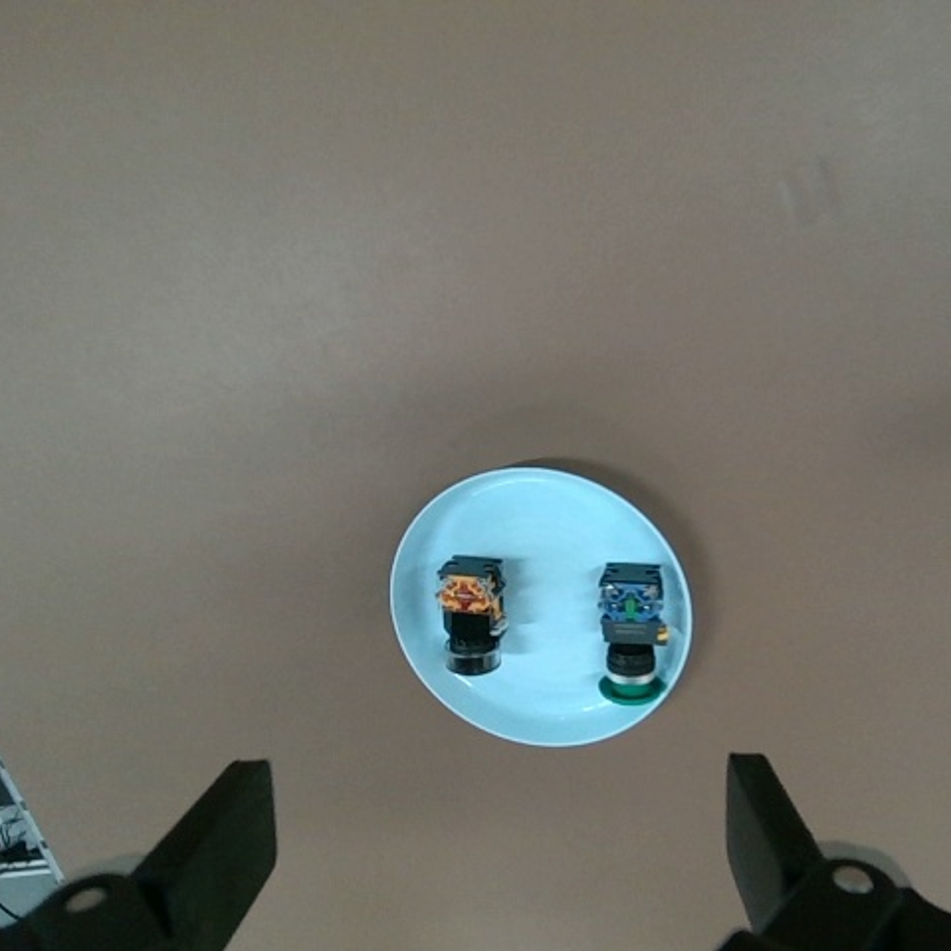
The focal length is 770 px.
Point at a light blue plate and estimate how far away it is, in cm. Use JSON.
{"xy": [555, 526], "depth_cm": 45.9}
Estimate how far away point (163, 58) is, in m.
0.43
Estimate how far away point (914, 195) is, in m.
0.37
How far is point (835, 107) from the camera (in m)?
0.37
